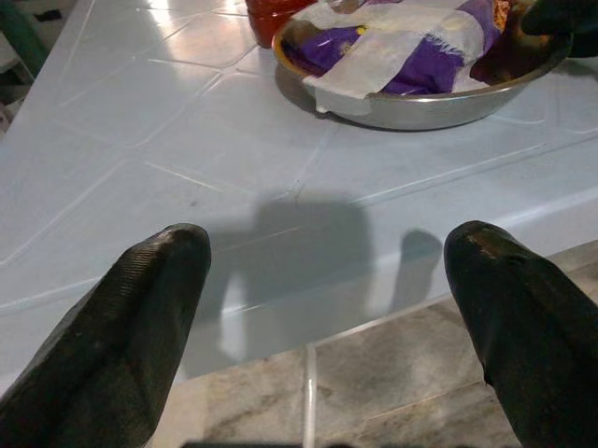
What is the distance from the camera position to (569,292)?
0.218 feet

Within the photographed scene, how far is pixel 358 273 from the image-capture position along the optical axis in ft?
0.49

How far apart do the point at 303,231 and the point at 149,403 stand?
0.348ft

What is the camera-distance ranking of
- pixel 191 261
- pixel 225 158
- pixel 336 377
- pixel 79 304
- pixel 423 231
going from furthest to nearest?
pixel 336 377, pixel 225 158, pixel 423 231, pixel 191 261, pixel 79 304

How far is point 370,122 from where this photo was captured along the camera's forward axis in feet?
0.68

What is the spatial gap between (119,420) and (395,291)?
0.389 ft

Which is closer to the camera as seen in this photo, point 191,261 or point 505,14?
point 191,261

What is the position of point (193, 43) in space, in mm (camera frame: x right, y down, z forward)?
(-100, -172, 351)

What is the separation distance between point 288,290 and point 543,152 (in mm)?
144

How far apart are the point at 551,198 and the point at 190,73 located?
0.27 metres

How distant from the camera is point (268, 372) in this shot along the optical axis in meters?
0.85

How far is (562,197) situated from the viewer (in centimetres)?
16.3

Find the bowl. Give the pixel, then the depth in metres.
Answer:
(439, 111), 0.186 metres

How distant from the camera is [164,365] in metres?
0.07

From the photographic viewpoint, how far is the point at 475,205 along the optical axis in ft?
0.54

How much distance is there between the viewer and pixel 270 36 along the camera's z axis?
1.026 feet

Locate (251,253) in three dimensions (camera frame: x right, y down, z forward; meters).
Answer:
(-0.021, 0.011, 0.160)

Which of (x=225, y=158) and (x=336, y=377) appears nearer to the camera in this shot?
(x=225, y=158)
